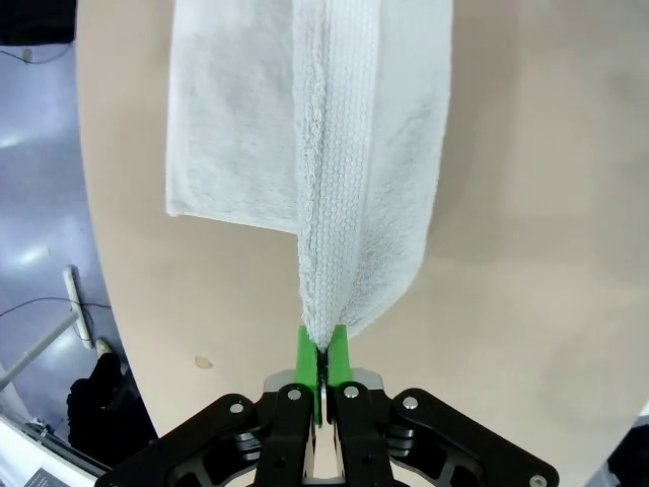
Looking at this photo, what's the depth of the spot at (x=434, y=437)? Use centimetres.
8.9 centimetres
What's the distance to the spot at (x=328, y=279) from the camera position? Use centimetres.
14.2 centimetres
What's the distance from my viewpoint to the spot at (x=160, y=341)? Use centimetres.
33.7 centimetres
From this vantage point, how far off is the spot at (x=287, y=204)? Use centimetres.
25.4 centimetres
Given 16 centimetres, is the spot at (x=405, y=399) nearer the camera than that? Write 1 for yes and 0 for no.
1
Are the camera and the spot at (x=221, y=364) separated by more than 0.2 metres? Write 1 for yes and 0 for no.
1
